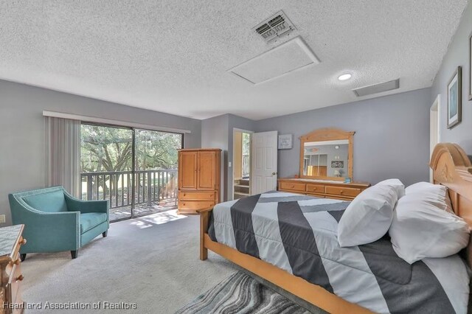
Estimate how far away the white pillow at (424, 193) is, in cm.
135.2
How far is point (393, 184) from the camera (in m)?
1.688
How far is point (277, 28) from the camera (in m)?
1.567
